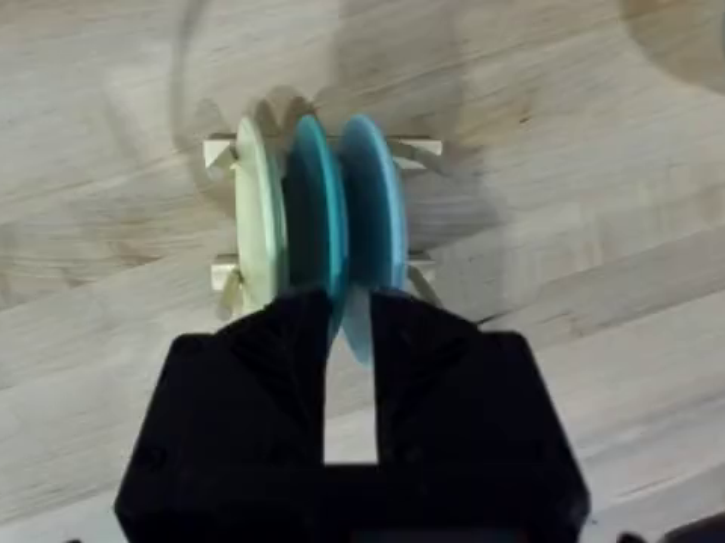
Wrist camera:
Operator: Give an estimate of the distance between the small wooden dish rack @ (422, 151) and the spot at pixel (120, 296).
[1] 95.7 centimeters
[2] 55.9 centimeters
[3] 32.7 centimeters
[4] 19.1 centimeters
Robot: [4]
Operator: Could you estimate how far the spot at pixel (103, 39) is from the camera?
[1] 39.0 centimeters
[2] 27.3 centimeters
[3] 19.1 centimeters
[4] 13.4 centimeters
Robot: [2]
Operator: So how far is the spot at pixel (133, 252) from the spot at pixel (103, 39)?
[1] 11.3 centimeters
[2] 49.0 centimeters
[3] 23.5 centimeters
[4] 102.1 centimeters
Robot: [1]
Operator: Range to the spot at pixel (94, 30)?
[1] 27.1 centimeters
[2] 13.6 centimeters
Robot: [1]
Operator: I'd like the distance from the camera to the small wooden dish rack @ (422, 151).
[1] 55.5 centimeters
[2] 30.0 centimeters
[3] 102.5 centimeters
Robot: [2]
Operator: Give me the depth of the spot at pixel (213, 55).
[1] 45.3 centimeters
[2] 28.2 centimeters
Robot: [2]
